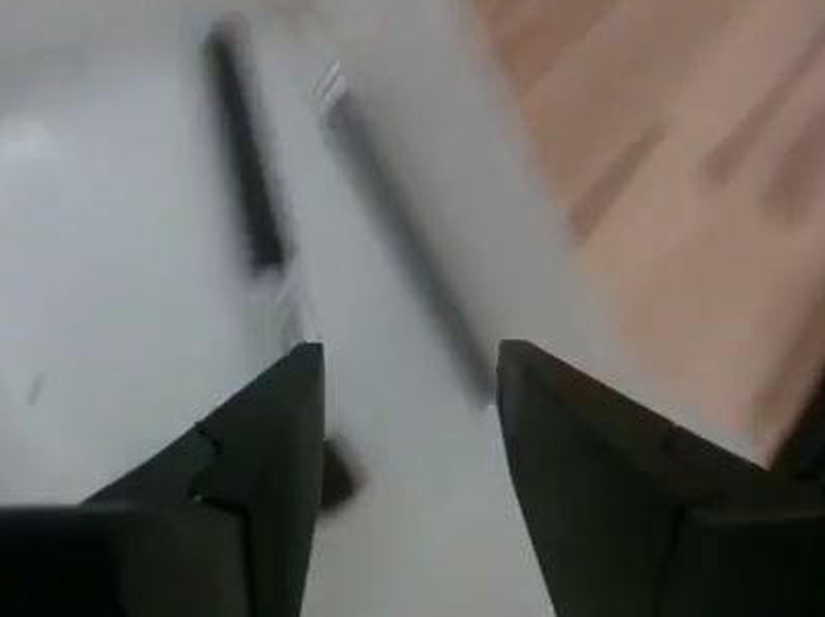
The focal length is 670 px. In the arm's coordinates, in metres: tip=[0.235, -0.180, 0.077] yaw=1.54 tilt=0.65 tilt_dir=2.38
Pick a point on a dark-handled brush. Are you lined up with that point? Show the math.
Dark-handled brush: at (270, 249)
Where the gripper would land if lowered vertically: (257, 355)
Offset right in the picture ≈ 0.003 m
Offset up in the picture ≈ 0.030 m
Picture right, in the arm's axes = (cos(yaw), sin(yaw)) = (cos(1.54), sin(1.54)) = (0.031, 1.000)
Picture up, in the arm's axes = (-sin(yaw), cos(yaw)) = (-1.000, 0.031)
Move = offset right · picture right + offset up · picture up = 0.003 · (0.031, 1.000) + 0.030 · (-1.000, 0.031) = (-0.030, 0.004) m
Goal = tip + move = (0.235, -0.180) + (-0.030, 0.004) = (0.205, -0.176) m
Length of the move = √((-0.030)² + 0.004²) = 0.030 m
Lined up (within 0.02 m)? 0.030 ≥ 0.02, so no
